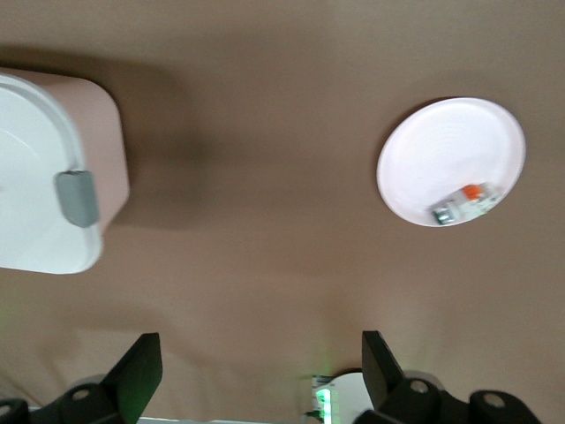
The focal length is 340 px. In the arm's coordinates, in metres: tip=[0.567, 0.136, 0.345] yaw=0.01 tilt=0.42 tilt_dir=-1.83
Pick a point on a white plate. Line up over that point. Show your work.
White plate: pixel (462, 141)
Going straight down, the gripper lands at: (303, 130)
Gap right in the picture: about 0.212 m
Gap up in the picture: about -0.010 m
Picture right, in the arm's axes = (cos(yaw), sin(yaw)) = (cos(0.01), sin(0.01)) = (1.000, 0.010)
Picture up, in the arm's axes = (-sin(yaw), cos(yaw)) = (-0.010, 1.000)
Move = gap right * picture right + gap up * picture up = 0.212 * (1.000, 0.010) + (-0.010) * (-0.010, 1.000) = (0.212, -0.008) m
New position = tip + move = (0.567, 0.136) + (0.212, -0.008) = (0.779, 0.128) m
Distance to move = sqrt(0.212^2 + (-0.008)^2) = 0.212 m
Lined up before moving (within 0.02 m)? 0.212 >= 0.02, so no
